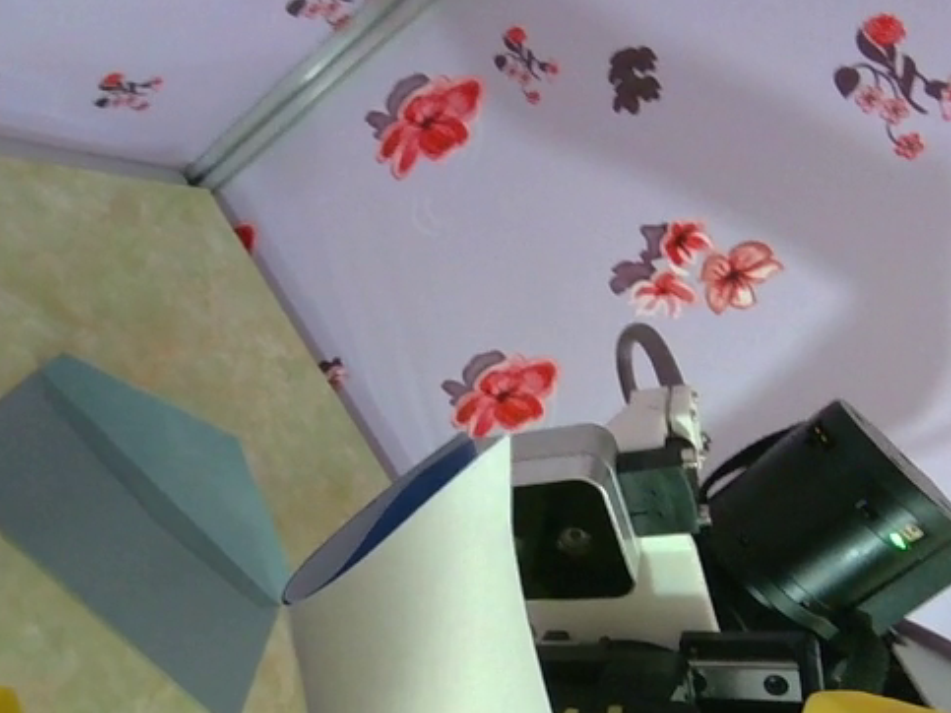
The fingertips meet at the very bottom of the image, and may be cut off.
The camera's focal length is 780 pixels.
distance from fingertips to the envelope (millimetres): 397
